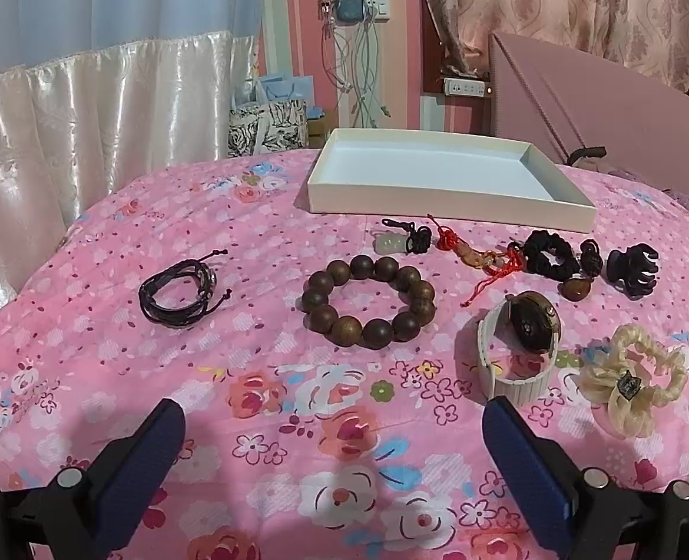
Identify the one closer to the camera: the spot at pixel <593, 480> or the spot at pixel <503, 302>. The spot at pixel <593, 480>.
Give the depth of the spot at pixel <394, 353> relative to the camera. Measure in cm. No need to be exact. 23 cm.
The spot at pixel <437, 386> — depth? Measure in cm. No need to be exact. 20 cm.
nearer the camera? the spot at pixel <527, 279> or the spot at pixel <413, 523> The spot at pixel <413, 523>.
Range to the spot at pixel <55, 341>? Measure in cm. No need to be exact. 22 cm.
